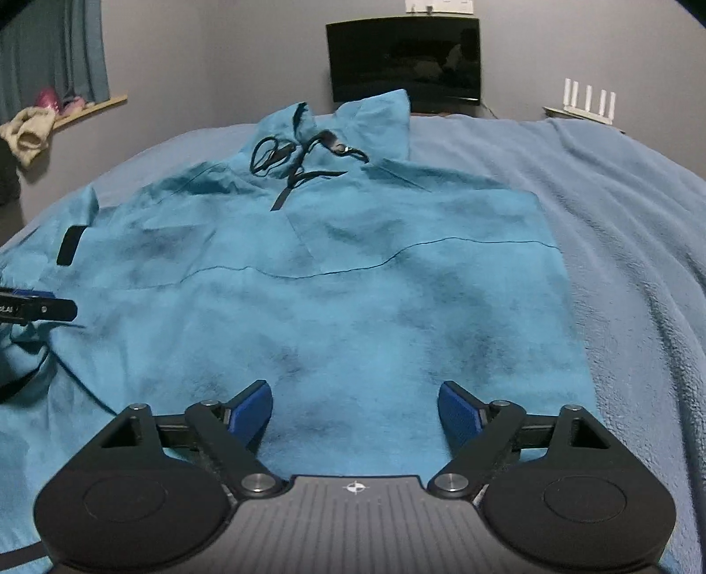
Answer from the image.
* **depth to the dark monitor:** 1421 mm.
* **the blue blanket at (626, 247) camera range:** 268 mm.
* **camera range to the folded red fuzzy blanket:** No folded red fuzzy blanket in view.
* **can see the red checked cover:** No.
